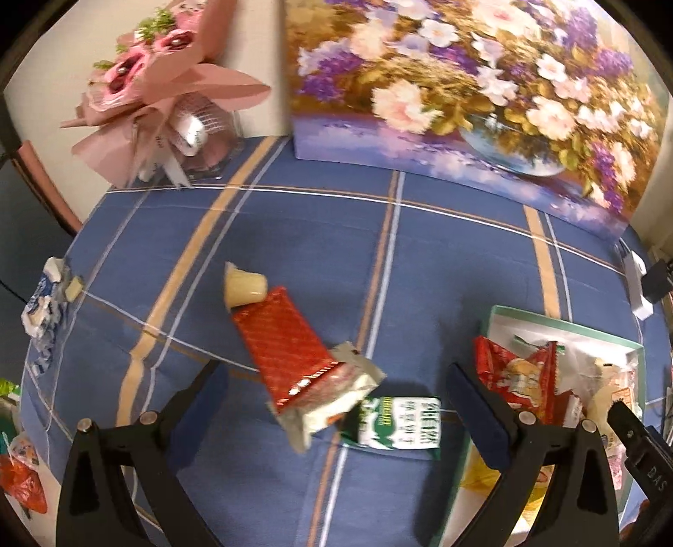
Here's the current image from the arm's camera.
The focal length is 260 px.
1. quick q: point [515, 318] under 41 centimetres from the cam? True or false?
true
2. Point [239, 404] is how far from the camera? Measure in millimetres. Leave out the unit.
196
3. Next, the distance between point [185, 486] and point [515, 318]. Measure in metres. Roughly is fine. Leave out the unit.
0.35
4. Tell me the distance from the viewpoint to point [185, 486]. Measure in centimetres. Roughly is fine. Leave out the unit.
15
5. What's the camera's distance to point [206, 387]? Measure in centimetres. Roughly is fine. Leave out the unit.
8
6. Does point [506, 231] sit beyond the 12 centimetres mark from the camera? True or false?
true
